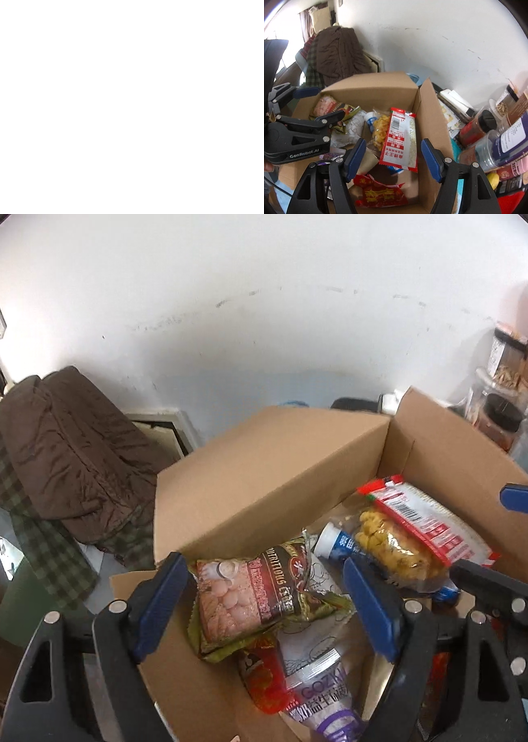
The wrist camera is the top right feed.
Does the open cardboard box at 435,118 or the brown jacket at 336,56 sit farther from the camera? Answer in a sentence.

Of the open cardboard box at 435,118 and the brown jacket at 336,56, the one with the larger depth is the brown jacket.

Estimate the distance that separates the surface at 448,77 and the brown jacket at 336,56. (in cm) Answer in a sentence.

Going straight from the surface at 448,77 to the brown jacket at 336,56 covers 64.3 centimeters.

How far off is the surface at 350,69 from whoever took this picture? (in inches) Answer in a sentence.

The camera is separated from the surface at 350,69 by 24.7 inches.

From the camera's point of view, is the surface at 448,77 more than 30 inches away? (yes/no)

No

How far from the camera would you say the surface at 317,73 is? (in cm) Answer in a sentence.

Measured from the camera, the surface at 317,73 is 47.3 centimeters away.

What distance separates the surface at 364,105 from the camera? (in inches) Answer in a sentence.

The distance from the camera to the surface at 364,105 is 9.5 inches.

